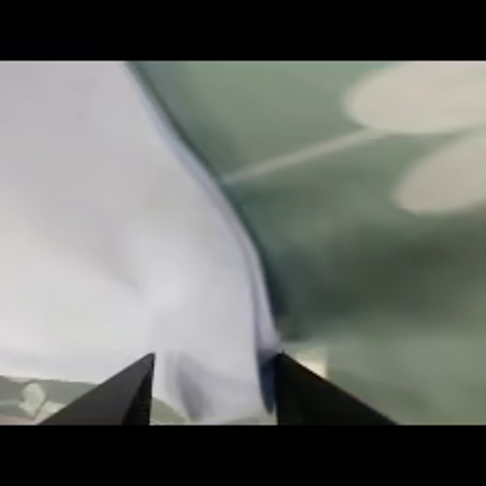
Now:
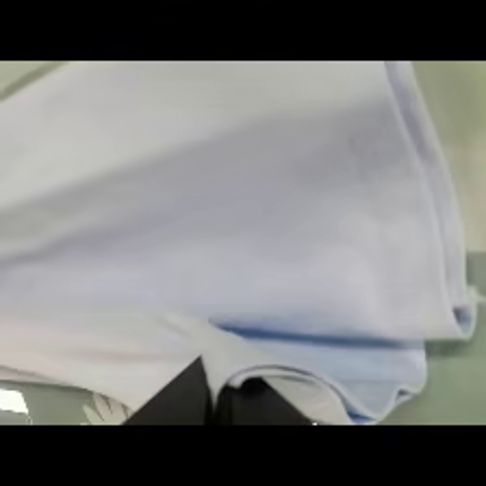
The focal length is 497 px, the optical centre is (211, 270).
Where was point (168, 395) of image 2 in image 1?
on the gripper
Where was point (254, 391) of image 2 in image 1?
on the gripper
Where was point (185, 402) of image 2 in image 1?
on the gripper
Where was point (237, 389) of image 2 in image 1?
on the gripper
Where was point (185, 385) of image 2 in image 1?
on the gripper
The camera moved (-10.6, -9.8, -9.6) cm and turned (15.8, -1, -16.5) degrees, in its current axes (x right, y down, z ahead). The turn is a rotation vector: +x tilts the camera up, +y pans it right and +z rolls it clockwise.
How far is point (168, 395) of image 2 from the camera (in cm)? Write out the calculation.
Same point in image 1: it moves with the camera, so can't triangulate
Depth ≈ 14.9 cm
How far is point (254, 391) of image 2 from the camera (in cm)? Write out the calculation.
Same point in image 1: it moves with the camera, so can't triangulate
Depth ≈ 15.3 cm
